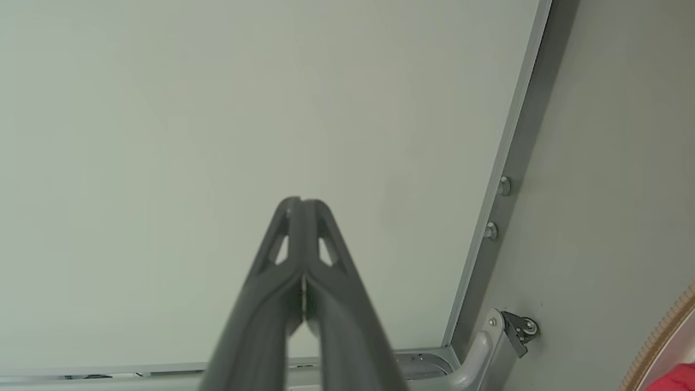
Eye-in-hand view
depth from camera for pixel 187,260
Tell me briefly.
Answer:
The camera is separated from pixel 187,260 by 0.728 m.
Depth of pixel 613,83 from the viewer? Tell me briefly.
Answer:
Pixel 613,83 lies at roughly 0.616 m from the camera.
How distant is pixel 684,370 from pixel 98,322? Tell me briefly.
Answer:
The vector from pixel 98,322 to pixel 684,370 has a length of 0.845 m.
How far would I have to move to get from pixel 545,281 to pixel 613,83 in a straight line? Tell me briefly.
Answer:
The vector from pixel 545,281 to pixel 613,83 has a length of 0.339 m.
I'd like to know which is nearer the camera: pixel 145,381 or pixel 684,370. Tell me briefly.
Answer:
For pixel 145,381 versus pixel 684,370, closer to the camera is pixel 684,370.
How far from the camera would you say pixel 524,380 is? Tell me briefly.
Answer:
The distance between the lens and pixel 524,380 is 0.831 m.
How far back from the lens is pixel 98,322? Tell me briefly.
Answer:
In this image, the depth of pixel 98,322 is roughly 0.754 m.
